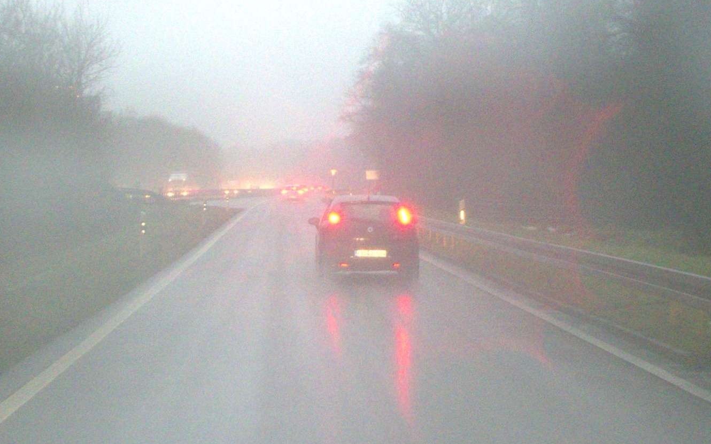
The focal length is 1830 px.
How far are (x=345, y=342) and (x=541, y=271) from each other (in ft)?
12.6

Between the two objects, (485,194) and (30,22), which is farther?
(30,22)

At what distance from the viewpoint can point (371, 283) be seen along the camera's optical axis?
29189 mm

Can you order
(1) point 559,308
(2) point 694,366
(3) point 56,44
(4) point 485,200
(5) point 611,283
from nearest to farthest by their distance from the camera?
(2) point 694,366, (1) point 559,308, (5) point 611,283, (4) point 485,200, (3) point 56,44

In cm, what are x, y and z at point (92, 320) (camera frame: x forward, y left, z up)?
(2085, 300, -111)

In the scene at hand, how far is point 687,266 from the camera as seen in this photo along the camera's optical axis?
1056 inches

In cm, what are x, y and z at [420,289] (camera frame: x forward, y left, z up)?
(2926, -103, -107)

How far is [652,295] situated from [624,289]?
4401 millimetres

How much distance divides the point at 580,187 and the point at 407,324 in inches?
2029

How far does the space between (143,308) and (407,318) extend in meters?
7.15

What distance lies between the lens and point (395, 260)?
95.6ft

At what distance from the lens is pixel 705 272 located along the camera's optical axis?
25.8m

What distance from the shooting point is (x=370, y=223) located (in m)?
29.3

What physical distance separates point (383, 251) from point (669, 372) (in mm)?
13747

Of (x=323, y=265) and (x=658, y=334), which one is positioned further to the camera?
(x=323, y=265)

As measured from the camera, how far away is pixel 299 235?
29.2 m

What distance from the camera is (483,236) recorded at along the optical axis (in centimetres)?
4057

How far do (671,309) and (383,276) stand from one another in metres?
8.26

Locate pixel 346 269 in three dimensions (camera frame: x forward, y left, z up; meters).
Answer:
(29.26, 0.14, -0.75)

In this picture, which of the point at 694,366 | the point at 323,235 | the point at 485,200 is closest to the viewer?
the point at 694,366

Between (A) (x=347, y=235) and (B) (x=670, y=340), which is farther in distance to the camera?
(A) (x=347, y=235)

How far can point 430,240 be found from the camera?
29346 millimetres

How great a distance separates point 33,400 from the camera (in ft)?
42.4
